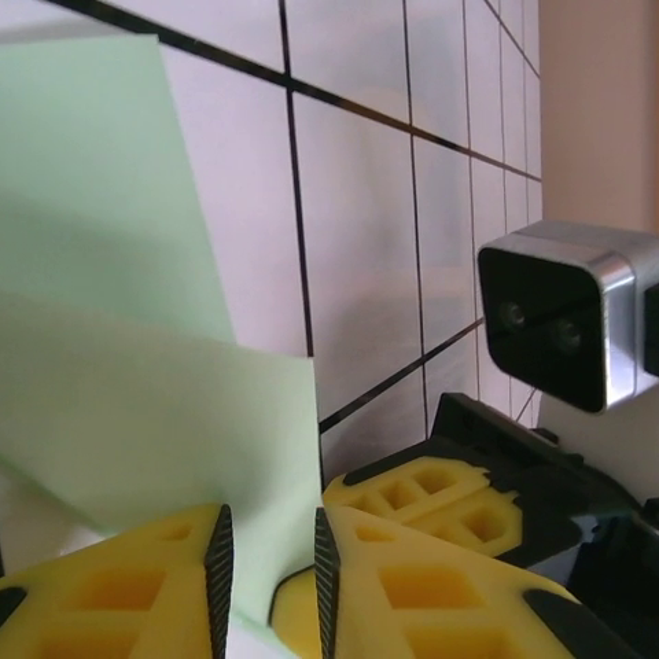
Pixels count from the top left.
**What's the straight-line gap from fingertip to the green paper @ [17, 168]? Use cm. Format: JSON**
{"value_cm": 7.3}

